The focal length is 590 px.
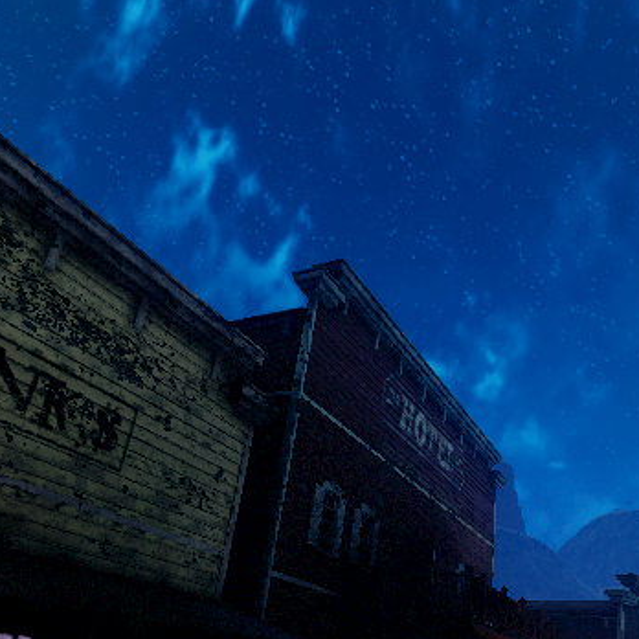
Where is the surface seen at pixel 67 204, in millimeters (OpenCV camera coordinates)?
(-3490, -1531, 8206)

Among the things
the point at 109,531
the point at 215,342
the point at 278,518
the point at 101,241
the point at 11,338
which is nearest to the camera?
the point at 11,338

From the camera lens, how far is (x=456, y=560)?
20501 mm

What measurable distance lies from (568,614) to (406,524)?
13806 millimetres

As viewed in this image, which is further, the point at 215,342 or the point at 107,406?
the point at 215,342

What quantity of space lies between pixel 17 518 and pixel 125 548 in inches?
72.3

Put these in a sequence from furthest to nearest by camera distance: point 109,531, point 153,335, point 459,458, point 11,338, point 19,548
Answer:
point 459,458 > point 153,335 > point 109,531 > point 11,338 > point 19,548

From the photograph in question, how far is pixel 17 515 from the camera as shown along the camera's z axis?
6956 mm

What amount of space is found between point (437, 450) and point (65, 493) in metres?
15.0

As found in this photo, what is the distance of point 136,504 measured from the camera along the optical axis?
8.62m

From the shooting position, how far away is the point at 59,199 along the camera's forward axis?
320 inches

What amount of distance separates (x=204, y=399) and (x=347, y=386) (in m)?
5.72

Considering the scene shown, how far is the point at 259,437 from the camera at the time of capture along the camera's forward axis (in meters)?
13.1

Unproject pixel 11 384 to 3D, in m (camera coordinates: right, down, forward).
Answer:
(-3.96, 0.85, 7.28)

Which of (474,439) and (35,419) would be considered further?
(474,439)

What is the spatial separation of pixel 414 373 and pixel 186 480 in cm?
1096

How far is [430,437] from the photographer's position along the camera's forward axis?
1990 centimetres

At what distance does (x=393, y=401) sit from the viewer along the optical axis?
17.7m

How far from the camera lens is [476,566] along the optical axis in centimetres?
2233

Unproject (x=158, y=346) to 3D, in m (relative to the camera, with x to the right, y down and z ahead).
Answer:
(-2.67, 0.48, 9.62)

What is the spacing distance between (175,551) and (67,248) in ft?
16.4

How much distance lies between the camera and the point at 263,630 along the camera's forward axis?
26.3 feet

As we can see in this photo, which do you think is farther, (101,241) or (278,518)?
(278,518)
